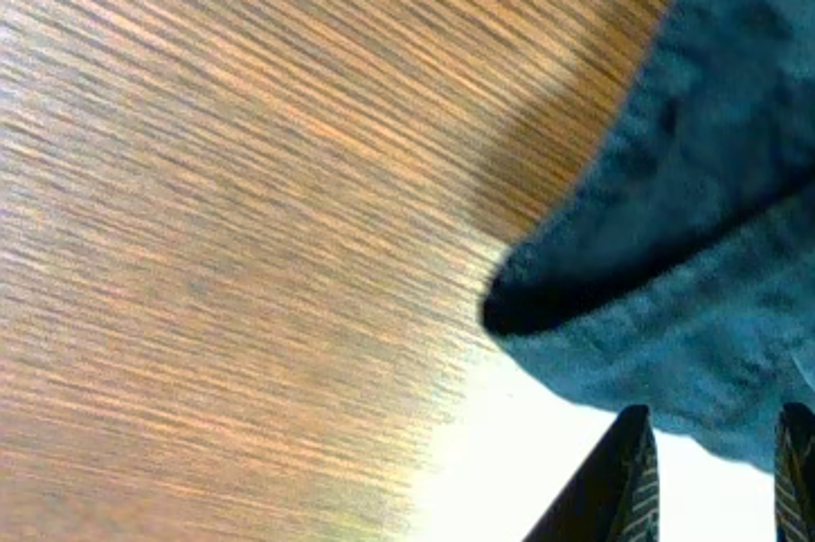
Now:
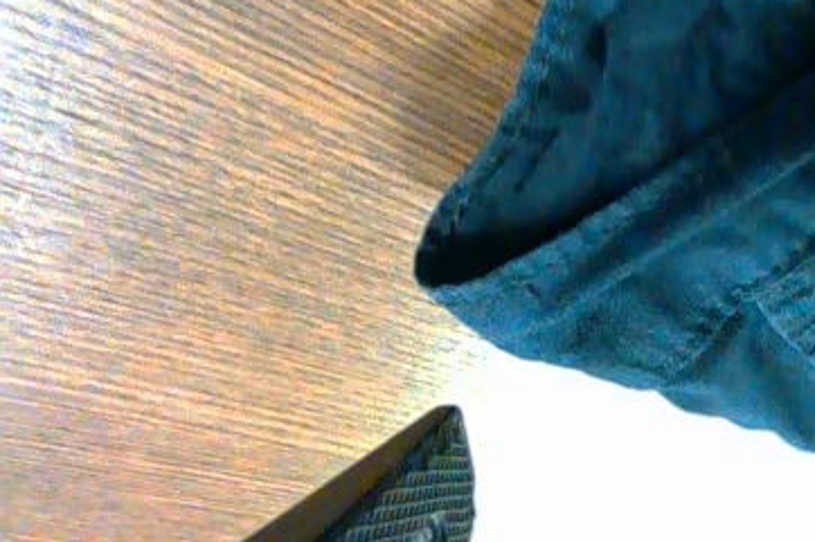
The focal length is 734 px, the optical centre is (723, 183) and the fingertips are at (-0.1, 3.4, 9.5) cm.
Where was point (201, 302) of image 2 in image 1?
[263, 337]
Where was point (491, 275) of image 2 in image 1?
[560, 329]
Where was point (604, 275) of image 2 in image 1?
[663, 331]
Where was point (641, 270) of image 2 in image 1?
[696, 327]
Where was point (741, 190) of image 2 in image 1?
[794, 256]
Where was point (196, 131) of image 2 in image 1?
[285, 179]
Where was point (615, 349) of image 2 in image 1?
[661, 398]
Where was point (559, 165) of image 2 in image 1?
[623, 226]
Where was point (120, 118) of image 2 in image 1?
[216, 164]
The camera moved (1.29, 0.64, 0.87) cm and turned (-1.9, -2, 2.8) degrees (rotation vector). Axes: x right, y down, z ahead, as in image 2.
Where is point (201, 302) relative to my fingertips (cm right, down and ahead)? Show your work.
In image 1: (263, 337)
Lens distortion: small
Corrected for the turn = (263, 337) rotated by (1.9, 2, -2.8) degrees = (308, 330)
Disparity in x = 308 - 201 = 107 px
Pixels from centre = 308 - 723 = -415 px
Depth = (focal length · move right - pixels from centre · move ahead) / disparity = (734 · 1.29 - (-415) · 0.87) / 107 = (946.86 - (-361.05)) / 107 = 1307.91 / 107 = 12.2 cm
Right of the camera = (x - centre x) · depth / focal length = (201 - 723) · 12.2 / 734 = -8.7 cm
Down from the camera = (y - centre y) · depth / focal length = (302 - 183) · 12.2 / 734 = 2.0 cm
From the fingertips = (right, down, depth) - fingertips = (-8.7, 2.0, 12.2) - (-0.1, 3.4, 9.5) = (-8.6, -1.4, 2.7) cm
Between the fingers? no
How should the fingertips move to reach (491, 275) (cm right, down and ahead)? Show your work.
In image 1: (560, 329)
Lens distortion: small
Corrected for the turn = (560, 329) rotated by (1.9, 2, -2.8) degrees = (594, 310)
Disparity in x = 594 - 491 = 103 px
Pixels from centre = 594 - 723 = -129 px
Depth = (focal length · move right - pixels from centre · move ahead) / disparity = (734 · 1.29 - (-129) · 0.87) / 103 = (946.86 - (-112.23)) / 103 = 1059.09 / 103 = 10.3 cm
Right of the camera = (x - centre x) · depth / focal length = (491 - 723) · 10.3 / 734 = -3.3 cm
Down from the camera = (y - centre y) · depth / focal length = (275 - 183) · 10.3 / 734 = 1.3 cm
From the fingertips = (right, down, depth) - fingertips = (-3.3, 1.3, 10.3) - (-0.1, 3.4, 9.5) = (-3.2, -2.1, 0.8) cm
Between the fingers? no
